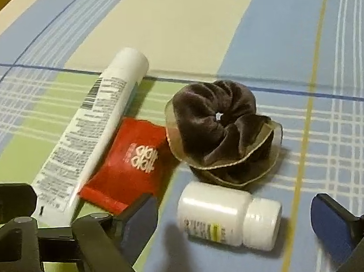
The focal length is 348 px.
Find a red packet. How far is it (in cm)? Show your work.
Location: (129, 167)
Edges: (106, 153), (160, 186)
Span in the image = √((160 - 106)² + (186 - 153)²) = 63 px
Real span ≈ 3.6 cm
Distance = focal length × real span / span in the image = 348 × 3.6 / 63 = 19.9 cm
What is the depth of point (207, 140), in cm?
17.2
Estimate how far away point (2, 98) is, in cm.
26.8
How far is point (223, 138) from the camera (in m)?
0.17
